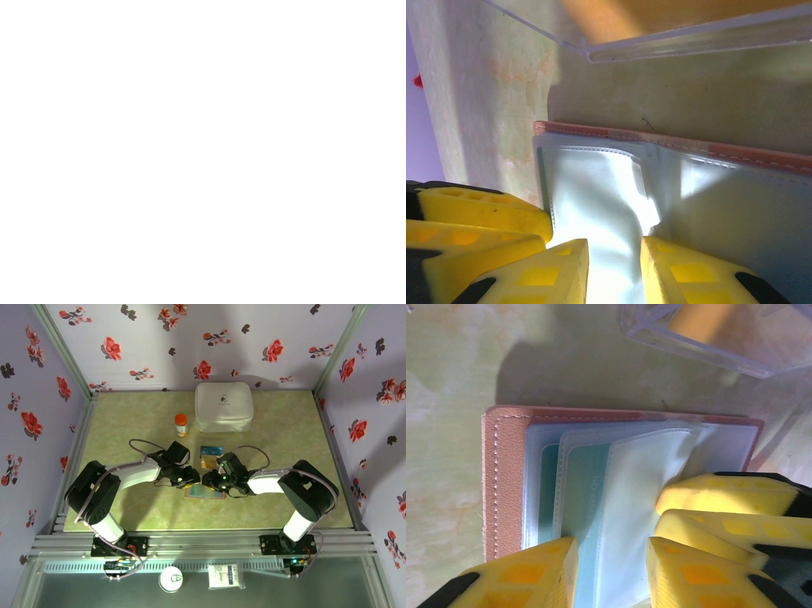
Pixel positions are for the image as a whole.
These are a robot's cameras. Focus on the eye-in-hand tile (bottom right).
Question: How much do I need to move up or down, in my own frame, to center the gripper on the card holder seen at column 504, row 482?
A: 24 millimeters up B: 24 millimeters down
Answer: A

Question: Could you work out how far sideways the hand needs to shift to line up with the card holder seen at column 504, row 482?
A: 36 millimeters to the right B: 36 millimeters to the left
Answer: B

